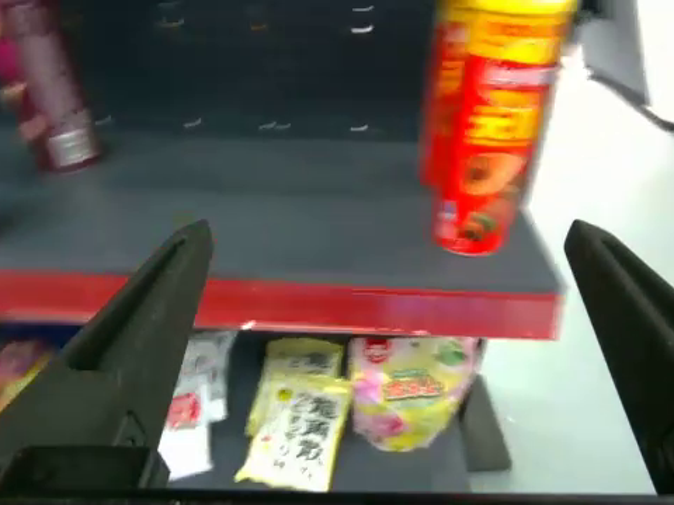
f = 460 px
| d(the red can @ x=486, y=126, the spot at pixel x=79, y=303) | 36.6 cm. |
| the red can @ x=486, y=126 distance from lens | 35.2 cm. |
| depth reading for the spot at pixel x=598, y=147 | 260.8 cm. |
